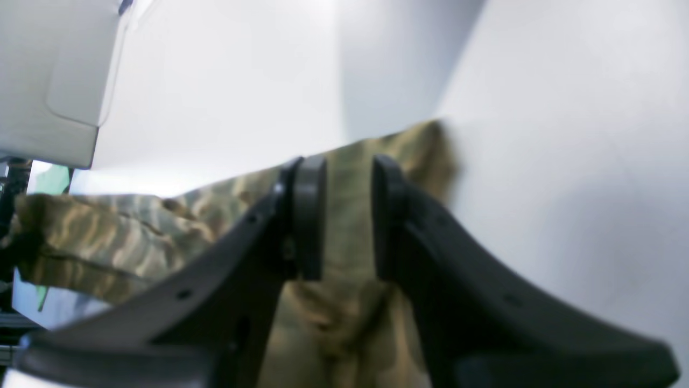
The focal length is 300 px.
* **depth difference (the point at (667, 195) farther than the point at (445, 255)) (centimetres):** 4.8
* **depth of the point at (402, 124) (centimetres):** 19.1
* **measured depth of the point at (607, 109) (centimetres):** 13.2
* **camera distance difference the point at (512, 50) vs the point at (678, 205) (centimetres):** 4.7
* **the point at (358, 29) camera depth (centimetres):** 22.8
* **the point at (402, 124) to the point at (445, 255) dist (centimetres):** 13.7
